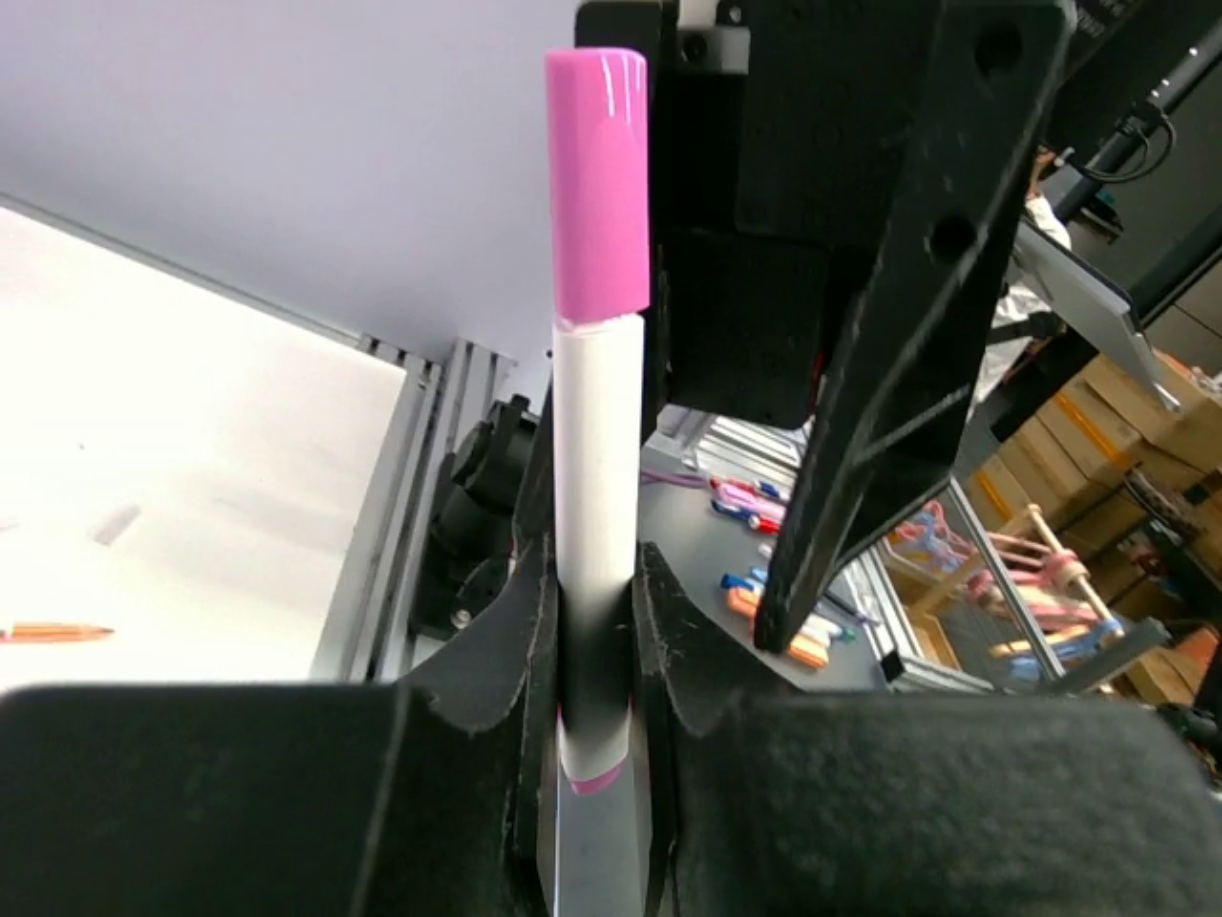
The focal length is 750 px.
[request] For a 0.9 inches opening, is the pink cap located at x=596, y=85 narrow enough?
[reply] yes
